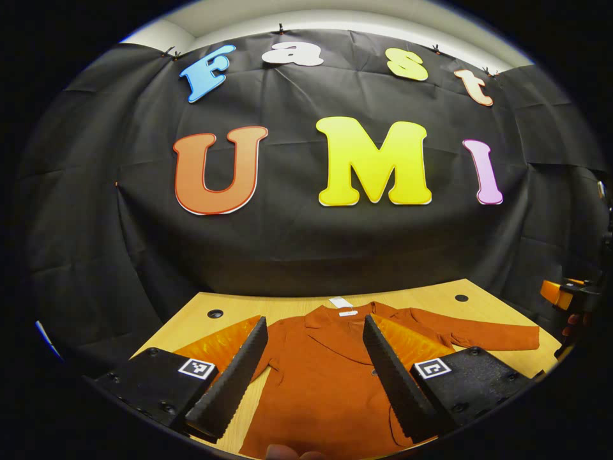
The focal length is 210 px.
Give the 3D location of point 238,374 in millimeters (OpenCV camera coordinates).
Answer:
(-35, 80, 72)

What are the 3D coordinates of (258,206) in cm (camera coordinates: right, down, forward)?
(-13.6, -7.8, 56.9)

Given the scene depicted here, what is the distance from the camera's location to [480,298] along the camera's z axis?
45.4cm

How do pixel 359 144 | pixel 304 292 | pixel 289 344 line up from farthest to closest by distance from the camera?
pixel 304 292 → pixel 359 144 → pixel 289 344

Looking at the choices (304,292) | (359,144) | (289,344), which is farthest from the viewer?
(304,292)

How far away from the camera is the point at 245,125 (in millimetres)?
549

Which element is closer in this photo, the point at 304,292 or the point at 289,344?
the point at 289,344

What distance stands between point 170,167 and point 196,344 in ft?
2.304

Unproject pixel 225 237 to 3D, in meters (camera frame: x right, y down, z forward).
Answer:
(-0.247, 0.026, 0.588)

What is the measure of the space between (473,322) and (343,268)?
0.439 metres

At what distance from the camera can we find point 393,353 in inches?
3.15

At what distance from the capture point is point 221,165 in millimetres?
565

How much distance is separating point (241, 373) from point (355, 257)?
0.542 meters

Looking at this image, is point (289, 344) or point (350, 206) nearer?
point (289, 344)

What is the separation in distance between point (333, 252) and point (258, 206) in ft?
0.865

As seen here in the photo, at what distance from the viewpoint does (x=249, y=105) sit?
539 mm

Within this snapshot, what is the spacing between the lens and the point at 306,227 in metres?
0.564

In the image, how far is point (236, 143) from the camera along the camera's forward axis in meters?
0.556

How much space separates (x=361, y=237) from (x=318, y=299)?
0.281 m

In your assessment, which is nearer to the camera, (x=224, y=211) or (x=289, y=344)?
(x=289, y=344)

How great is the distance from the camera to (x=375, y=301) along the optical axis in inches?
22.21

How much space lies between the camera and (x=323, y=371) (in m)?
0.310

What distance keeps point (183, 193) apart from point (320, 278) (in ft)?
1.789
